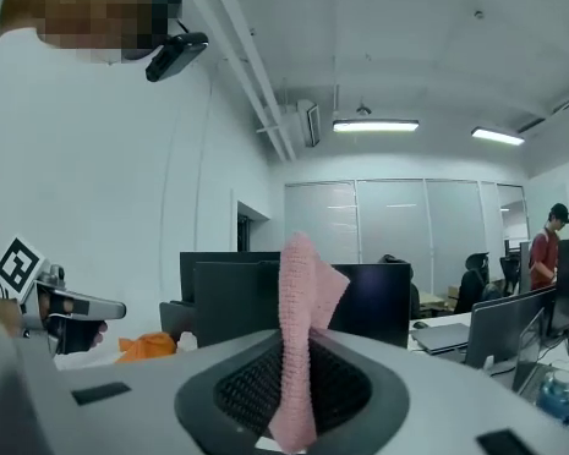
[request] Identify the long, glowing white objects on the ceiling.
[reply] They are ceiling light fixtures.
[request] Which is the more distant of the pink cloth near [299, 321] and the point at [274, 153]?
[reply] point at [274, 153]
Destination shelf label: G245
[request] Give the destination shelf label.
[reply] The destination shelf label is G245.
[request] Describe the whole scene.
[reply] This is a wide-angle view of a bright office with white walls, frosted glass panels and ceiling lights. Monitors and laptops stand on desks, and a pink cloth hangs in front of the camera. A person in a red top and dark cap stands at the far right, and another gripper-like device is at the left.
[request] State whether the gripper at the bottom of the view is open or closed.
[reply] The gripper appears to be closed, with something pinched in it.
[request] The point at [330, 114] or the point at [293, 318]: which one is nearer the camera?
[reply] point at [293, 318]
